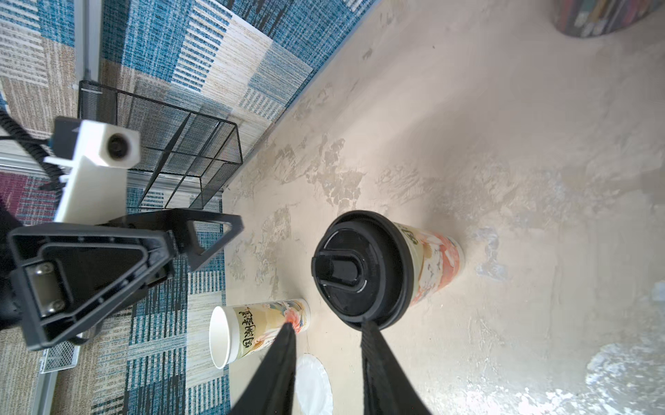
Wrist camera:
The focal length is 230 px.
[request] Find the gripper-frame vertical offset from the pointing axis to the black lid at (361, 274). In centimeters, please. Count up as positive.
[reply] -3.2
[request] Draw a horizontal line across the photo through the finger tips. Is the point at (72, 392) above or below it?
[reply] below
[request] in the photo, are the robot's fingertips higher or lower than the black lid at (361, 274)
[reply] lower
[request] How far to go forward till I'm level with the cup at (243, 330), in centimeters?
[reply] 18.8
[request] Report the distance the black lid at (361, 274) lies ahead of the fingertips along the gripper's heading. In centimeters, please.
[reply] 7.1
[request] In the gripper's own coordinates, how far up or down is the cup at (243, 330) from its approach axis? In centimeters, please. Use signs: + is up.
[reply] -24.7
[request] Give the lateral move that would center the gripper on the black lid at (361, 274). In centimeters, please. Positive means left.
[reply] -2.3
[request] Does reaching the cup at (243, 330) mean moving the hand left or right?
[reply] left
